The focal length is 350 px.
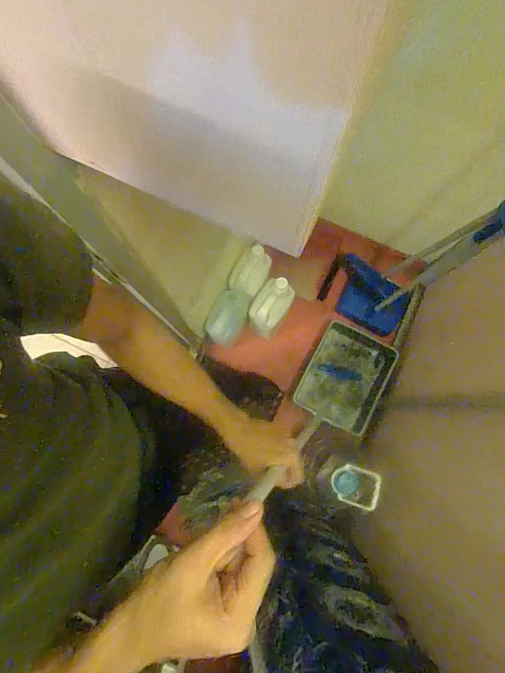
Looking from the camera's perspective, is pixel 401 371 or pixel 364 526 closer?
pixel 364 526

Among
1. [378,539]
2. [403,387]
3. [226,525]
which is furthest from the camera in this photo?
[403,387]

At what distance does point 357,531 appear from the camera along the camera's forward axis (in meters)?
0.960

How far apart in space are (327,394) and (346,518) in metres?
0.549

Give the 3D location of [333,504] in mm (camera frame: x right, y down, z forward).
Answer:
(241, 499, 1038)

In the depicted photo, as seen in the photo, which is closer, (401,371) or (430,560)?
(430,560)

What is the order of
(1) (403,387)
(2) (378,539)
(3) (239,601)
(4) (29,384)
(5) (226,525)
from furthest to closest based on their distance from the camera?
(1) (403,387) > (2) (378,539) > (4) (29,384) > (5) (226,525) > (3) (239,601)

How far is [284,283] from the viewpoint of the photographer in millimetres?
1301

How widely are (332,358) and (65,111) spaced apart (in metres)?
1.421

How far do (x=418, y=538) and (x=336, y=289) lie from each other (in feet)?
3.366

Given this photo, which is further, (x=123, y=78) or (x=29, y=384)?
(x=29, y=384)

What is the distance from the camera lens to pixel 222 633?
0.749ft

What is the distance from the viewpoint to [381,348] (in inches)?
60.04

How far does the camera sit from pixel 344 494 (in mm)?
1022

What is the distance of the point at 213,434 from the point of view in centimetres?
52.8

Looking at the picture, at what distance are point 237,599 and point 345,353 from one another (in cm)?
140.1

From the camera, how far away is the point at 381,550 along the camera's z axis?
90.7 centimetres

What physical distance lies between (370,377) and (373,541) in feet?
2.249

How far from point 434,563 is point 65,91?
110.3 cm

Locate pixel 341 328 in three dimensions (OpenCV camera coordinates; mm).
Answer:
(408, -35, 1594)

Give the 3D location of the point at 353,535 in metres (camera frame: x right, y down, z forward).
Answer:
(0.273, 0.541, 0.948)

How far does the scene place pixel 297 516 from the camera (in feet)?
3.376

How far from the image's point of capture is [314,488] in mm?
1070
